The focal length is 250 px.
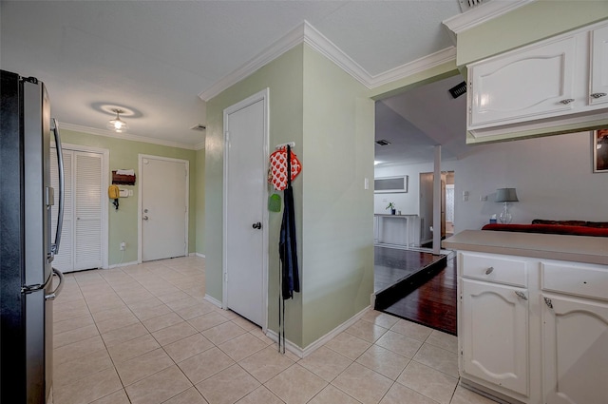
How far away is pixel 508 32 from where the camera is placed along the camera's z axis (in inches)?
64.8

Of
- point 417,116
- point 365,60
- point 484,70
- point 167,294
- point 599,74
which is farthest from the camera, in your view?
point 417,116

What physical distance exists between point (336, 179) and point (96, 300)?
122 inches

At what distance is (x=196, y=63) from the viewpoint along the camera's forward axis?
230 cm

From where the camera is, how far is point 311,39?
190cm

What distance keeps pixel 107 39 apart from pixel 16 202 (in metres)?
1.62

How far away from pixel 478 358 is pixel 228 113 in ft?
9.22

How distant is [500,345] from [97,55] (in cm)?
364

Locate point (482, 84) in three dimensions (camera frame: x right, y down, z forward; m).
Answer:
(1.25, -0.82, 1.76)

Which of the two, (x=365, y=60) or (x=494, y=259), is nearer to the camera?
(x=494, y=259)

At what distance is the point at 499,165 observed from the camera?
17.7ft

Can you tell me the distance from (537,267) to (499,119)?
38.5 inches

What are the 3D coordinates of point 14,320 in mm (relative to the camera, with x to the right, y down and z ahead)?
(-1201, 493, 1043)

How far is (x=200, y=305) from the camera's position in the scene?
2797 mm

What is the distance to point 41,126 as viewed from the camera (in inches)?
43.9

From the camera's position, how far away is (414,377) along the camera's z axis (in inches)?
64.7

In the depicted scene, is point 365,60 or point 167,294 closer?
point 365,60

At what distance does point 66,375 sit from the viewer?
1.65 metres

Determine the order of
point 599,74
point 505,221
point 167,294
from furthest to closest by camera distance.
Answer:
point 505,221
point 167,294
point 599,74

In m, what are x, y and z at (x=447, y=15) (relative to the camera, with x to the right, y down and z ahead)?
(0.98, -1.27, 1.71)

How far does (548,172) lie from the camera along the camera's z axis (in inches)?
189

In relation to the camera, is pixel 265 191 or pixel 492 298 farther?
pixel 265 191

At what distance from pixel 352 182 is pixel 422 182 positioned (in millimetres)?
5730
